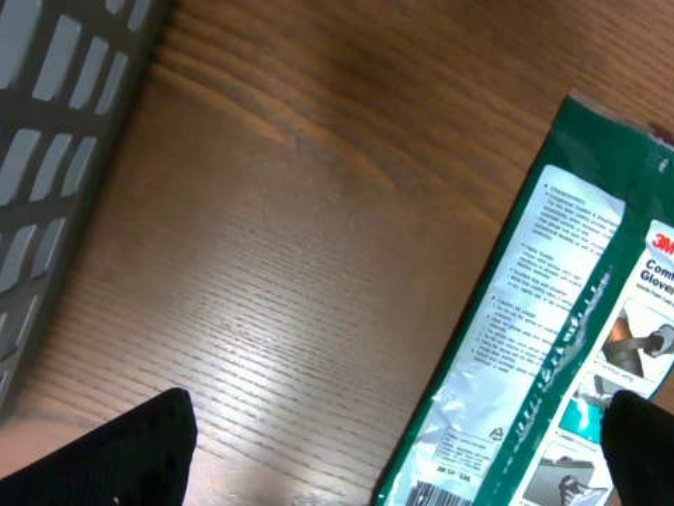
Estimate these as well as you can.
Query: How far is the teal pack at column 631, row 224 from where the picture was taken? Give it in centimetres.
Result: 25.5 centimeters.
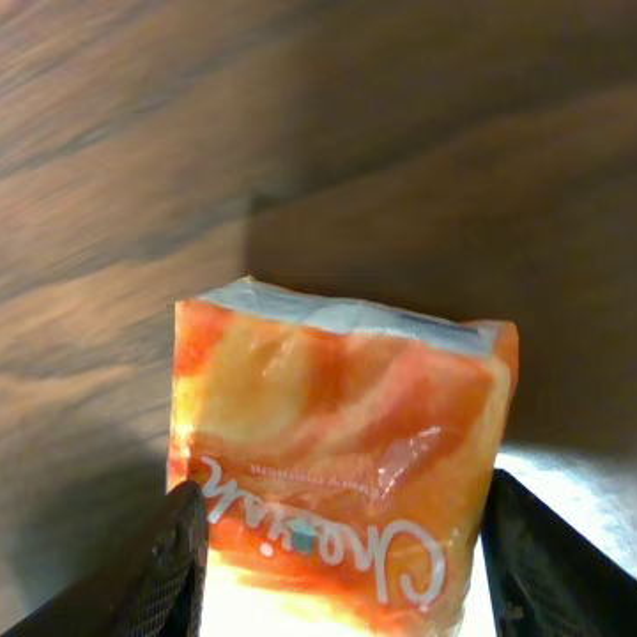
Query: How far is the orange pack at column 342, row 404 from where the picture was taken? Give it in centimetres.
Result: 8.9 centimeters.
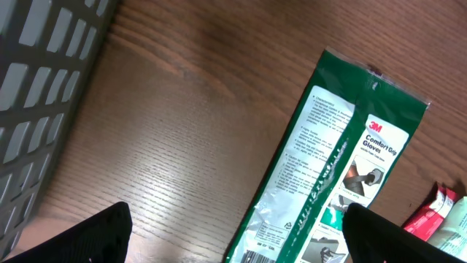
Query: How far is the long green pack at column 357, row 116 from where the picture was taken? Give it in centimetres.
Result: 25.2 centimeters.
